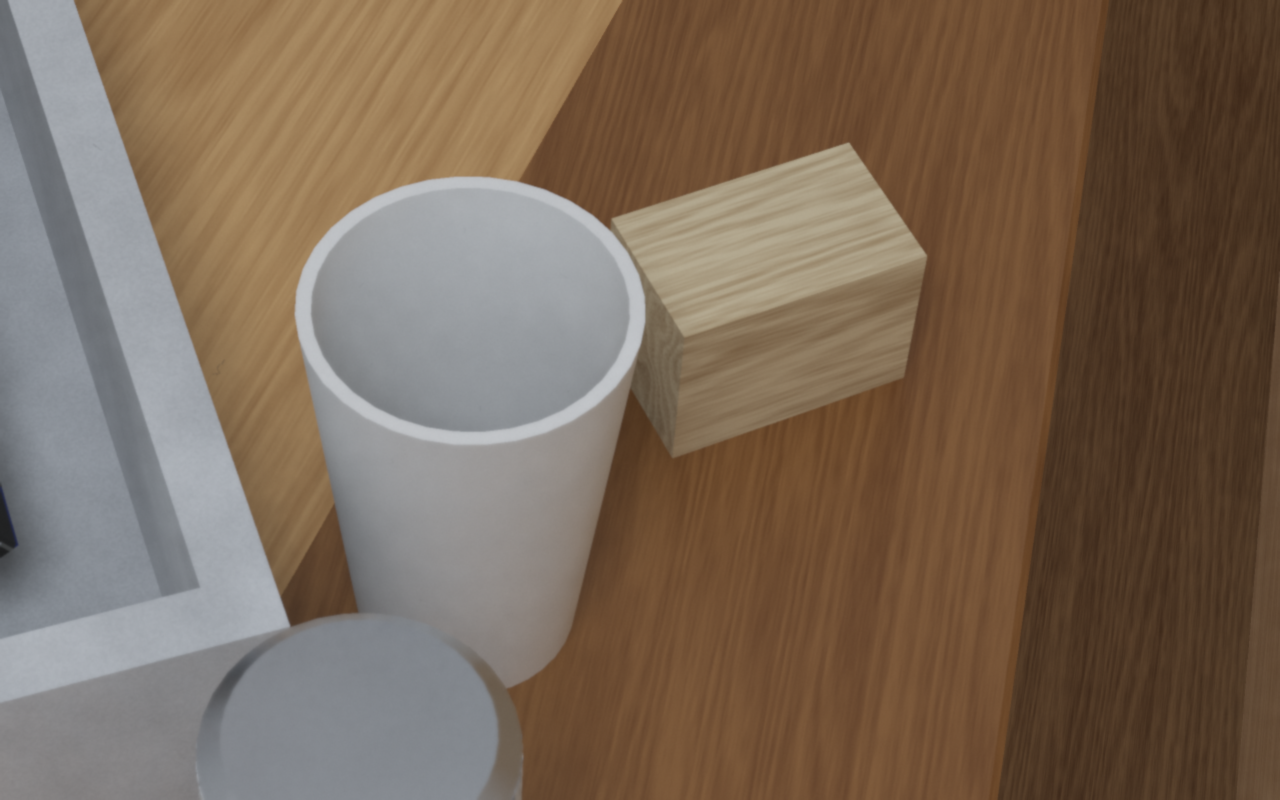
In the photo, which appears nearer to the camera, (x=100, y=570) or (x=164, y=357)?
(x=164, y=357)

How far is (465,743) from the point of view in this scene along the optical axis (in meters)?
0.492

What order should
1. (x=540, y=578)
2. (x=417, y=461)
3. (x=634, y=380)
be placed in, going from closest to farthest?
(x=417, y=461) < (x=540, y=578) < (x=634, y=380)

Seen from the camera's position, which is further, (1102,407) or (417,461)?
(1102,407)

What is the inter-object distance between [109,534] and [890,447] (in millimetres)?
179

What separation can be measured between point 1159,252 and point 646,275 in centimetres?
132.5

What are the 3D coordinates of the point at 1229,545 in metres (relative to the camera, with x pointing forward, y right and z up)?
(1.813, 0.352, -0.087)

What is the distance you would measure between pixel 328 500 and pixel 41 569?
0.215 feet

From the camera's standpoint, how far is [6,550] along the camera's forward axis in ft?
2.043

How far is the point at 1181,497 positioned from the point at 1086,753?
0.647 feet

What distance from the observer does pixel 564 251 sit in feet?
2.015

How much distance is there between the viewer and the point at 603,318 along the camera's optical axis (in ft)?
2.011

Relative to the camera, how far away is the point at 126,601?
66.3 centimetres

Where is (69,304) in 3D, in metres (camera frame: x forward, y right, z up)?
(0.712, -0.134, 0.022)

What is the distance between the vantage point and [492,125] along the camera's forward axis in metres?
0.761

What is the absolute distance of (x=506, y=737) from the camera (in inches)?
19.48

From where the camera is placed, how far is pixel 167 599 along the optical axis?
1.893 ft
